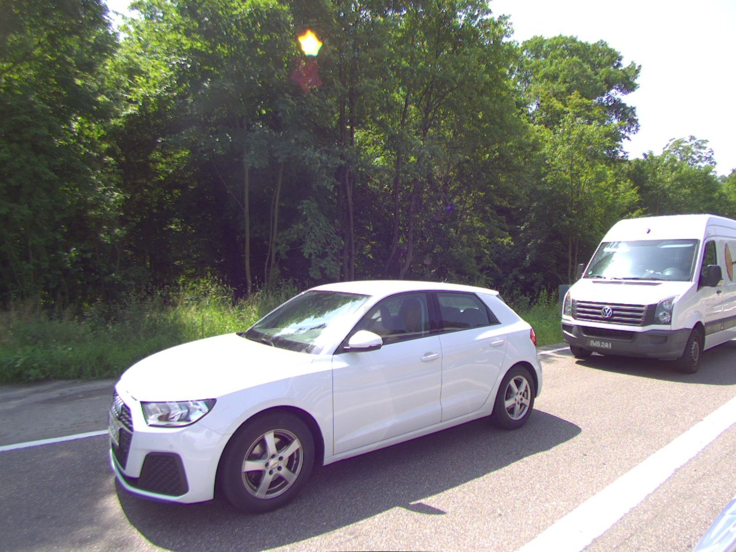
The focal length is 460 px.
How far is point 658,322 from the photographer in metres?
6.62

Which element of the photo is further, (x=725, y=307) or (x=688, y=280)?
(x=725, y=307)

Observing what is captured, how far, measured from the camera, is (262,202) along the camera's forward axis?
18.2m

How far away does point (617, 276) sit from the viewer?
770cm

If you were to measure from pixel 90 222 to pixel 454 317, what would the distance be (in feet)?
36.8

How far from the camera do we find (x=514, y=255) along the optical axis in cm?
2801

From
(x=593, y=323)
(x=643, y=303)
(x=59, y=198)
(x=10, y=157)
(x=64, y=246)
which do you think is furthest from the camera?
(x=64, y=246)

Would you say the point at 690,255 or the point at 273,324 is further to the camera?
the point at 690,255

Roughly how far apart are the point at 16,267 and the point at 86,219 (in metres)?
2.24

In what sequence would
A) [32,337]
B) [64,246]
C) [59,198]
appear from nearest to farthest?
1. [32,337]
2. [59,198]
3. [64,246]

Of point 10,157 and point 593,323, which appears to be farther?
point 10,157

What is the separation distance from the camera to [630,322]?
6.81 meters

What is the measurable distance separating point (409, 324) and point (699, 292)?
5371 mm

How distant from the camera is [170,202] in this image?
1689 centimetres

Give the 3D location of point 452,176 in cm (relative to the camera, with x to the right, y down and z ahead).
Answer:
(350, -394, 1863)

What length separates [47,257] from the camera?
1073 cm

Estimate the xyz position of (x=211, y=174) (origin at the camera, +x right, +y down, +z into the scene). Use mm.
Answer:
(-6604, -4150, 19473)

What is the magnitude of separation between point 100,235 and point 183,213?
3840mm

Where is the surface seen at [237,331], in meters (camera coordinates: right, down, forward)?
(-1.21, 0.50, 4.30)

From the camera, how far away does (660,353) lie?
6637 mm

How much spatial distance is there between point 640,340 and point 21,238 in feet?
40.6

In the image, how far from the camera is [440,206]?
19218mm

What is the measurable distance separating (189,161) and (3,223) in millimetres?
5291
